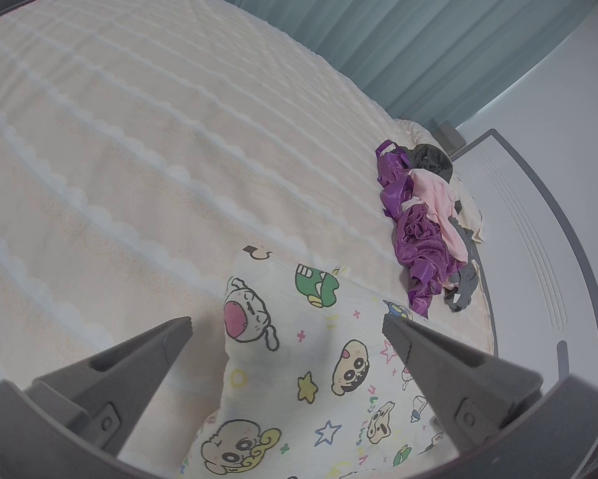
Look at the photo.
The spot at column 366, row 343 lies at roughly 16.7 cm from the camera.
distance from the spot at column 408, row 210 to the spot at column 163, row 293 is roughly 39.3 cm
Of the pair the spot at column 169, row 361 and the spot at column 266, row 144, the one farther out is the spot at column 266, row 144.
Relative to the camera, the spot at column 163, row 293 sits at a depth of 13.5 cm.
